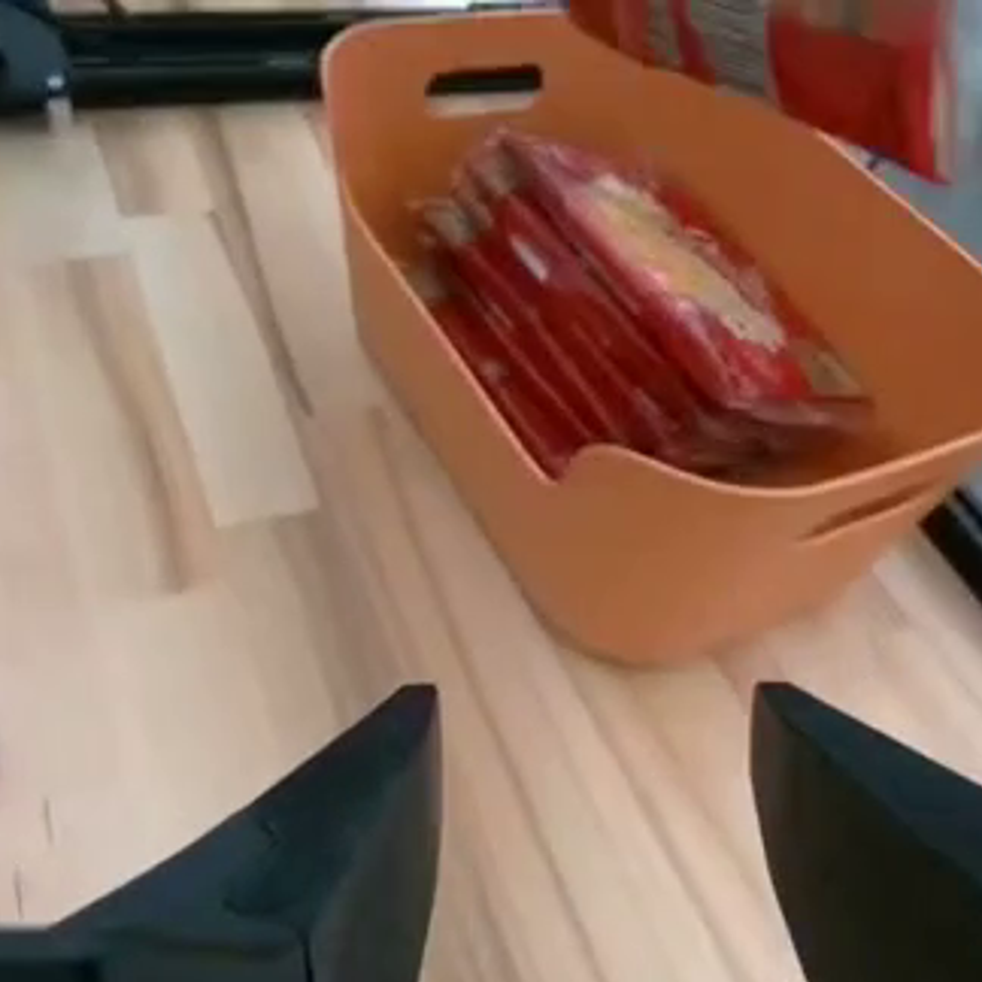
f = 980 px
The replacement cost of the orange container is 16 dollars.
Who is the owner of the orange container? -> The photograph does not indicate who owns the orange container.
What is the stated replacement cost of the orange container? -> The stated replacement cost is 16 dollars.
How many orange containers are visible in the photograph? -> One container
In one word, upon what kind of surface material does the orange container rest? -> Wood
What is the projected distance from the fingertips to the basket at (719, 531) along the approach direction? -> 0.170 m
Tell me which way, left or right, the TCP should go for the basket at (719, 531). -> right
